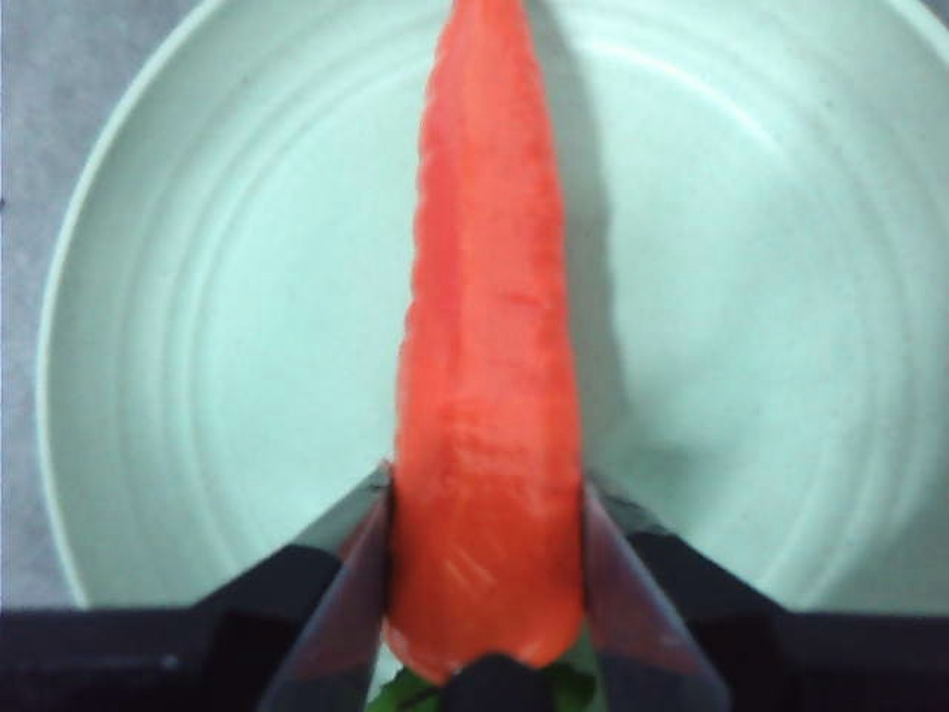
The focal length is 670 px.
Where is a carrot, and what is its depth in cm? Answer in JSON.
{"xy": [482, 356], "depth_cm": 11.4}
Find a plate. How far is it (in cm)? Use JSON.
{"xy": [192, 297], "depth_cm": 17.0}
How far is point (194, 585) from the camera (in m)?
0.160
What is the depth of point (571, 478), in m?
0.116
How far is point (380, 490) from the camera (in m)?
0.117
